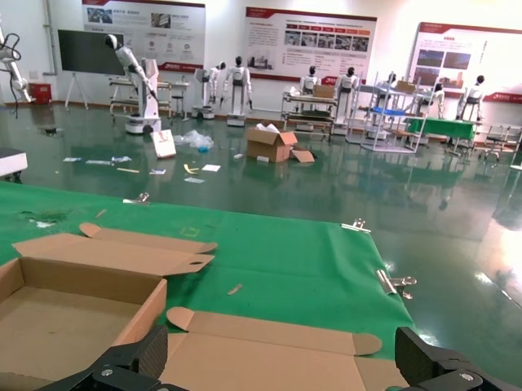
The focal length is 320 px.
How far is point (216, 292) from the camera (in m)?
0.538
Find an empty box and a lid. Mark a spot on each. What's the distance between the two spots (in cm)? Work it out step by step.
Empty box: pixel (66, 318), depth ≈ 44.6 cm
Lid: pixel (269, 334), depth ≈ 45.5 cm
Offset in the image plane ≈ 28.8 cm
Depth offset = 45.5 - 44.6 = 0.9 cm
Distance = √(offset in the image plane² + depth offset²) = √(28.8² + 0.9²) = 28.8 cm
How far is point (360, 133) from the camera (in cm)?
620.6
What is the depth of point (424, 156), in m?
5.390
